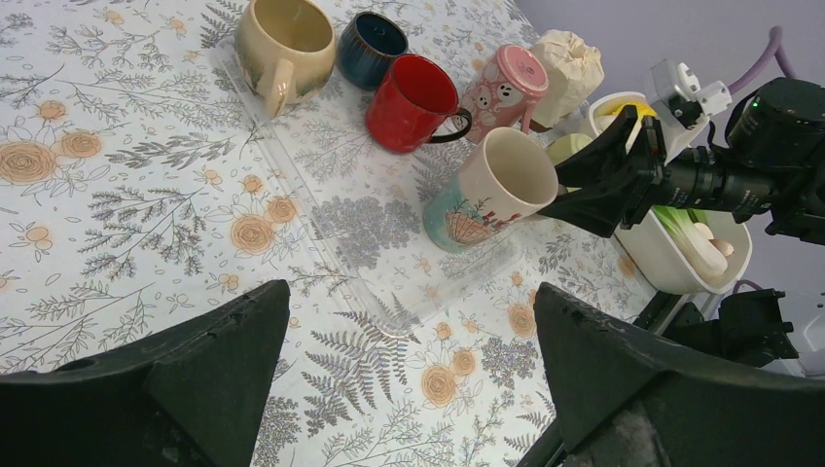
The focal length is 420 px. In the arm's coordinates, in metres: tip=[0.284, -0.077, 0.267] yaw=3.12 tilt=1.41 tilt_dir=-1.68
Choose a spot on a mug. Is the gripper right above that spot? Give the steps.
Mug: pixel (495, 190)
Where the gripper would land: (272, 395)
Offset right in the picture ~ 0.150 m
Offset up in the picture ~ 0.173 m
Picture right, in the arm's axes = (cos(yaw), sin(yaw)) = (cos(3.12), sin(3.12)) = (-1.000, 0.022)
Picture up, in the arm's axes = (-sin(yaw), cos(yaw)) = (-0.022, -1.000)
Move = offset right * picture right + offset up * picture up = 0.150 * (-1.000, 0.022) + 0.173 * (-0.022, -1.000) = (-0.154, -0.170) m
Goal = tip + move = (0.284, -0.077) + (-0.154, -0.170) = (0.130, -0.247) m
Distance to move = sqrt((-0.154)**2 + (-0.170)**2) = 0.229 m
Lined up (within 0.02 m)? 0.229 >= 0.02, so no
